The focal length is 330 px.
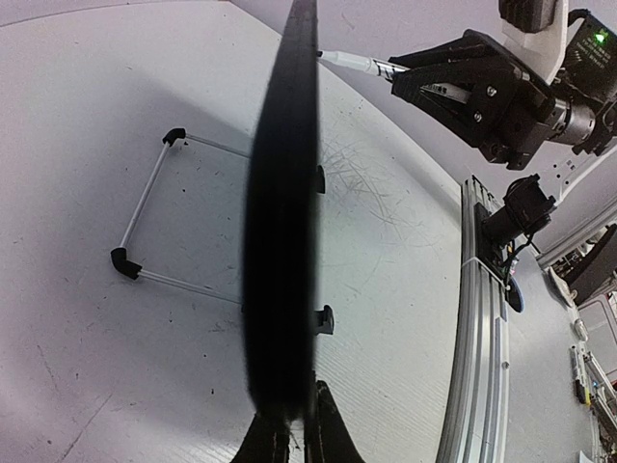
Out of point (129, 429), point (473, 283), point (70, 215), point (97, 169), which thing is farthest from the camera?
point (473, 283)

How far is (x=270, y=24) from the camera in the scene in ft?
2.226

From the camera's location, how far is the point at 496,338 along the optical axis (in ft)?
1.247

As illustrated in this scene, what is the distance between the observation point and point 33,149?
211 millimetres

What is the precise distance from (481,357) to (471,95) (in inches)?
12.35

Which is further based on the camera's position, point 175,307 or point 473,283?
point 473,283

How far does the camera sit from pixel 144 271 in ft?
0.710

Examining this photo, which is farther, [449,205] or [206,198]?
[449,205]

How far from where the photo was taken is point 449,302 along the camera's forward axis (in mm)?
392

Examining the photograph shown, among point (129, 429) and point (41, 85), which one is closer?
point (129, 429)

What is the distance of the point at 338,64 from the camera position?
17.1cm

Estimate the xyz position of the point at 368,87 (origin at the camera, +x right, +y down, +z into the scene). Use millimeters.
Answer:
(148, -299, 658)

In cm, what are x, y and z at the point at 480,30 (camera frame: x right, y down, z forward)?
(36.4, -39.3, 51.3)

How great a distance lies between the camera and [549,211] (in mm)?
430

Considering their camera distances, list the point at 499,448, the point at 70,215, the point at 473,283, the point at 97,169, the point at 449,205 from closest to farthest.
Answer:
the point at 70,215
the point at 97,169
the point at 499,448
the point at 473,283
the point at 449,205

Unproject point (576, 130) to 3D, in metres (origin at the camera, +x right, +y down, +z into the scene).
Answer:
(0.234, -0.080, 0.201)

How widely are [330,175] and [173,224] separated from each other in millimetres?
222

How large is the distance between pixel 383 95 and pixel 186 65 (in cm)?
42.8

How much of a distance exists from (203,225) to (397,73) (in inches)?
7.48

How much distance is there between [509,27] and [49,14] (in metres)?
0.561

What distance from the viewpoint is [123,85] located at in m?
0.313

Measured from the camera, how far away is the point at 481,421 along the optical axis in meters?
0.280

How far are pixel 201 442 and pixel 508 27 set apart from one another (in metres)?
0.332
